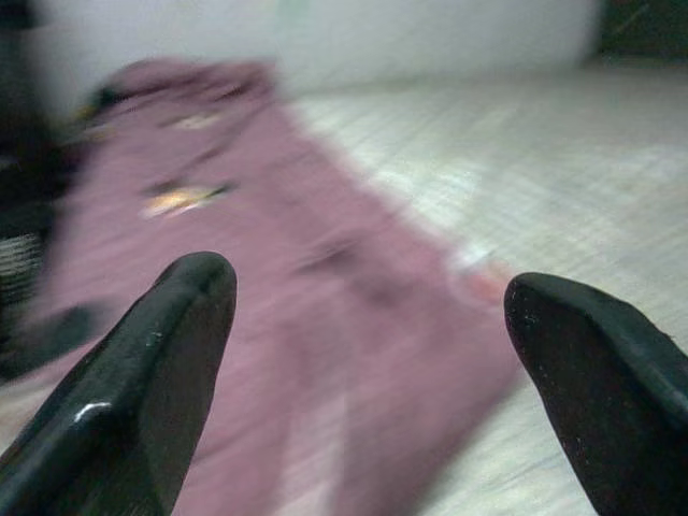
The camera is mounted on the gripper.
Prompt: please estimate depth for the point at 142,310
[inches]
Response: 2.7in

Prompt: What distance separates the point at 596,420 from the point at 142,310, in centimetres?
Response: 7.5cm

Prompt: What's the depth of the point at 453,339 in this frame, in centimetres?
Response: 32.1cm

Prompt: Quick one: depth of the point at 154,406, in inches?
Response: 2.4in

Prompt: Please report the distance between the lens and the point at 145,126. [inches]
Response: 36.8in

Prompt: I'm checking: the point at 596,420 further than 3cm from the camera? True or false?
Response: true

